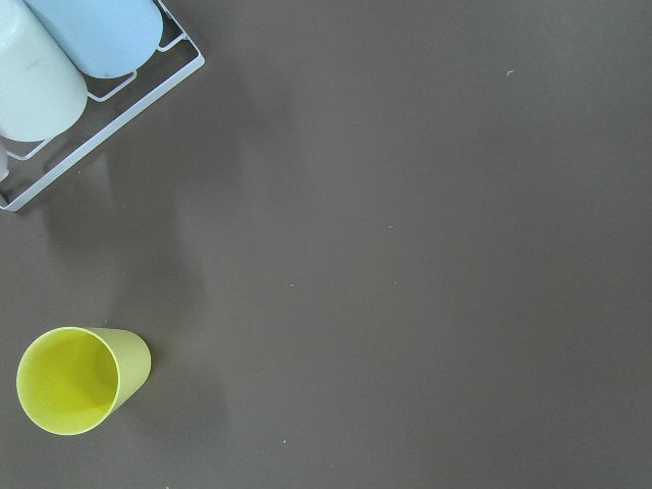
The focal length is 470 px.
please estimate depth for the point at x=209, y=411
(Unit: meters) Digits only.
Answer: 0.420
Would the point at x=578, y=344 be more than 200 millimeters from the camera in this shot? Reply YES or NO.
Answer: YES
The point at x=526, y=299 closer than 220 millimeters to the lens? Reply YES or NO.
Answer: NO
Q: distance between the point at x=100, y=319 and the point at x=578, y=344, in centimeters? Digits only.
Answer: 42.6
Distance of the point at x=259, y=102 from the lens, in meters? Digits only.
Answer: 0.440
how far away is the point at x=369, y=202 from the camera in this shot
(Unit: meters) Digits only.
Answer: 0.428
